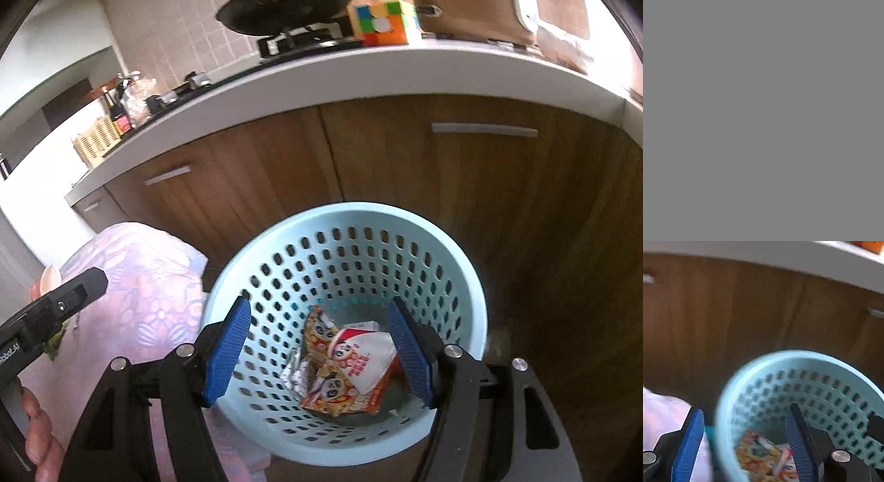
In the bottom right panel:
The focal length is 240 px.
If you measured from the camera, would point (808, 394) or point (726, 242) be closer?
Answer: Pretty sure it's point (726, 242).
What depth would a depth sensor at the camera report for point (872, 289)? Round it.
Answer: 34 cm, roughly.
Could you estimate how far point (659, 463) is from the camera? Round it.
Answer: It's roughly 7 cm from the lens.
Point (850, 312) vs point (767, 272): is the first one nearer the camera? (yes/no)
Answer: No.
Tell me how far into the scene point (868, 310) sits, measured from the camera. Round it.
Answer: Looks like 39 cm.
How far do you reckon point (872, 289) is from point (726, 242)? Round it.
Answer: Approximately 23 cm.
